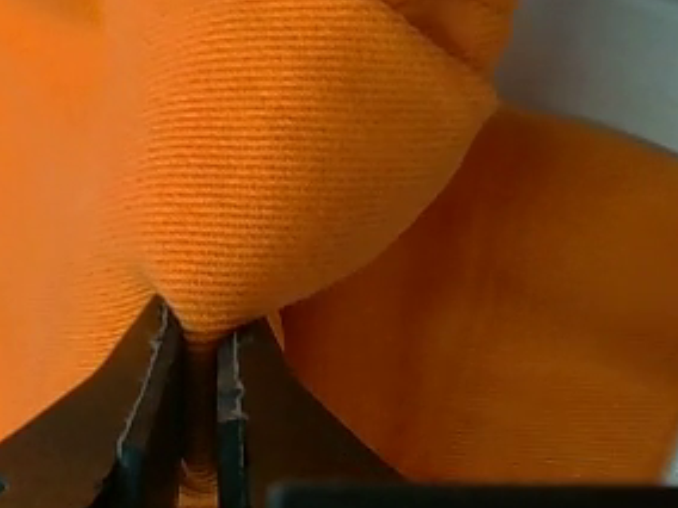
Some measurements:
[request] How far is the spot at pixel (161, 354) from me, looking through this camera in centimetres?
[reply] 11.6 centimeters.
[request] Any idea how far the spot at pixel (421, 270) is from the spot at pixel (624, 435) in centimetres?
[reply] 5.4 centimeters.
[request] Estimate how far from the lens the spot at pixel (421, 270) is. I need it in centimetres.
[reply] 21.2 centimeters.
